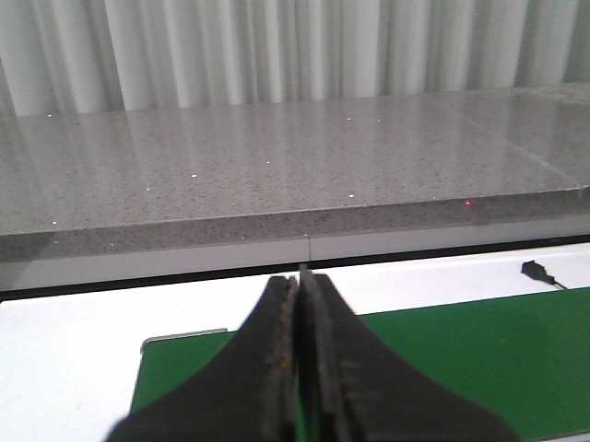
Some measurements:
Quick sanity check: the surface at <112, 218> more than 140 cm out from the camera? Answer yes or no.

No

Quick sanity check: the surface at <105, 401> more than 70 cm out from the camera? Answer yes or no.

No

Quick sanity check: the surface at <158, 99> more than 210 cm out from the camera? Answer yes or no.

No

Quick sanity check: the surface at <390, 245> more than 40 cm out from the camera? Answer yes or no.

Yes

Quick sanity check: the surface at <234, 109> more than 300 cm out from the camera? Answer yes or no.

No

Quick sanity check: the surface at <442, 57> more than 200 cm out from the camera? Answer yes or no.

No

